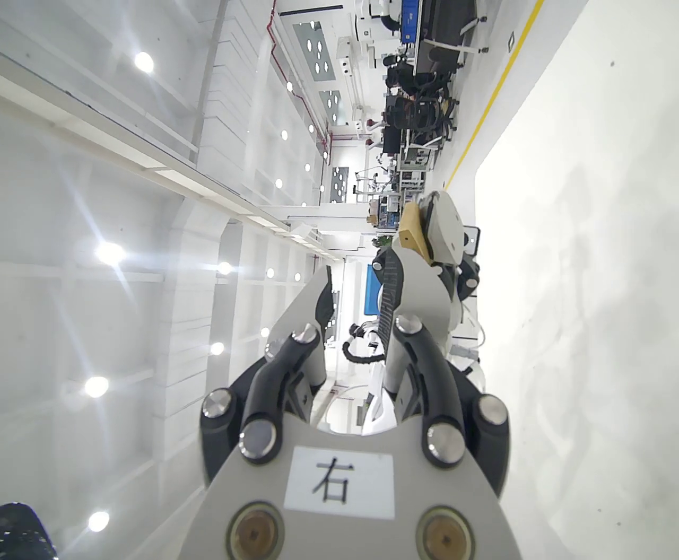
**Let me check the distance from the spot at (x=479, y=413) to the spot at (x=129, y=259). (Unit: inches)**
Best guess: 166.8 in.

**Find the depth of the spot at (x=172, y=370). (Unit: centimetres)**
About 383.9 cm.

